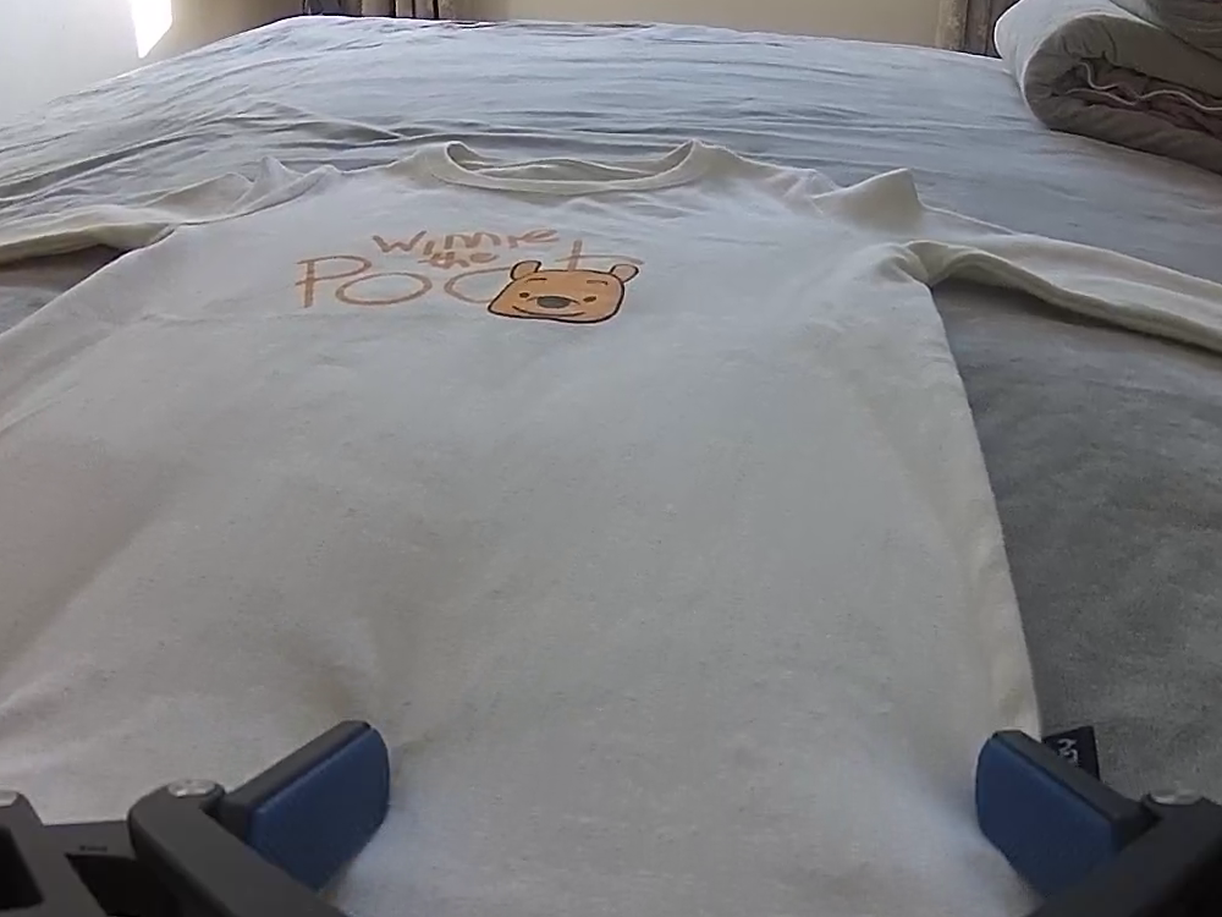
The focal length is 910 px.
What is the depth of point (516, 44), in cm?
113.2
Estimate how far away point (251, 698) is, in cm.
15.0
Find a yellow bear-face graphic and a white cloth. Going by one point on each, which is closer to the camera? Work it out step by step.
Yellow bear-face graphic: at (541, 291), depth ≈ 31.5 cm
White cloth: at (650, 572), depth ≈ 18.7 cm
Compare the depths: 18.7 < 31.5
Answer: white cloth
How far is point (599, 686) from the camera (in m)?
0.159
